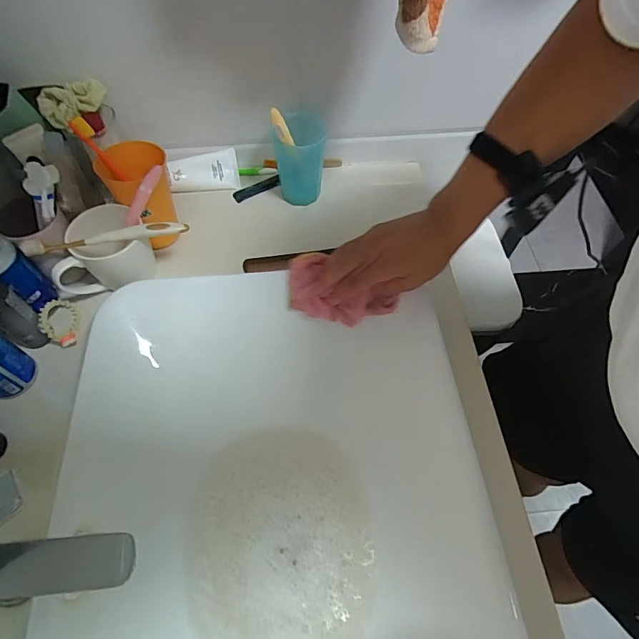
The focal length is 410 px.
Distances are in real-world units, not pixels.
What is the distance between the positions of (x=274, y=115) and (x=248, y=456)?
1.350 feet

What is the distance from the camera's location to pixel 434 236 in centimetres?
43.6

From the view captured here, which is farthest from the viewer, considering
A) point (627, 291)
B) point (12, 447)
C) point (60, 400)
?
point (60, 400)

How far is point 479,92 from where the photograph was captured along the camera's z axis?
23.83 inches

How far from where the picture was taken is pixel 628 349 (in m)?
0.336

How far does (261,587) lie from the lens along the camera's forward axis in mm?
431

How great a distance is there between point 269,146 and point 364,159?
16.0 cm

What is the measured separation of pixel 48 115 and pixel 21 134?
46 millimetres

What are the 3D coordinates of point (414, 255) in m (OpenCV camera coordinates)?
(0.103, -0.069, 0.444)

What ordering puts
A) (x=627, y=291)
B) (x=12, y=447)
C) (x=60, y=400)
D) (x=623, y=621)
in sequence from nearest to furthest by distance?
(x=627, y=291)
(x=12, y=447)
(x=60, y=400)
(x=623, y=621)

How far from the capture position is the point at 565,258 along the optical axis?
1.575 m

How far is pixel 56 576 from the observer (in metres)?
0.291

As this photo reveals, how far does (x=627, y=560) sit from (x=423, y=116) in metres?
0.707

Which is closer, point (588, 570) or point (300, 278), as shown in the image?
point (300, 278)

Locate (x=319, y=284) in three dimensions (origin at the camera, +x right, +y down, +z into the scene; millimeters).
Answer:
(0, -43, 499)

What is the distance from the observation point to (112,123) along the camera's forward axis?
53.7 cm

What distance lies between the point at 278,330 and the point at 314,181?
260mm

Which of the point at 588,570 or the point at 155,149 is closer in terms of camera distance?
the point at 155,149

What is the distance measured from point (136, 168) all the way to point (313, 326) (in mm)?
315

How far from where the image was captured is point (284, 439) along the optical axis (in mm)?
499

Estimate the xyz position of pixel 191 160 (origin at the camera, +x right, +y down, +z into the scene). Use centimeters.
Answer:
(-19.6, -24.5, 63.0)

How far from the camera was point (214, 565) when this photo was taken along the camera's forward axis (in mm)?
438

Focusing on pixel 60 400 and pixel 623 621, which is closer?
pixel 60 400
